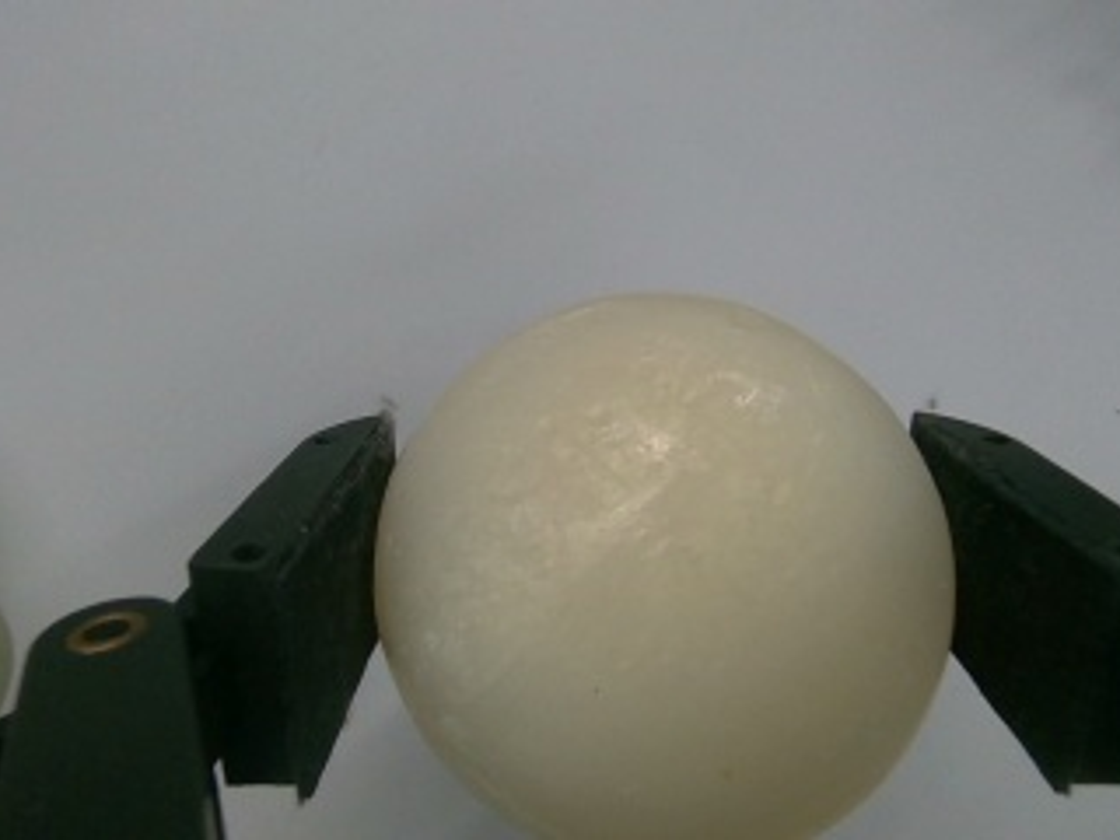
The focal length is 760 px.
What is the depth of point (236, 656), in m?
0.07
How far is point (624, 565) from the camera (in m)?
0.07
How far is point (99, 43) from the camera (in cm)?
23.9
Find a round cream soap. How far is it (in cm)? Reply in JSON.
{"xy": [666, 554], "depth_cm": 7.3}
